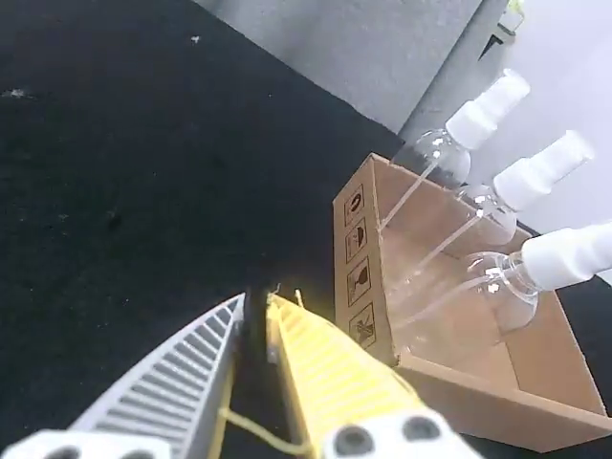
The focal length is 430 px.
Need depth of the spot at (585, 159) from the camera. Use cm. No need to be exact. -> About 21cm.
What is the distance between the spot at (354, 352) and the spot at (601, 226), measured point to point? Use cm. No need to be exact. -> I'd say 13cm.
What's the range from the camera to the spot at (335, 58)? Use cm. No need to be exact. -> It's roughly 60cm from the lens.
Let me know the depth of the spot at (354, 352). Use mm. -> Close to 103mm.
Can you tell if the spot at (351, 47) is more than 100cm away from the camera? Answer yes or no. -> No.
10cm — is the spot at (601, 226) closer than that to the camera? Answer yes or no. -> No.
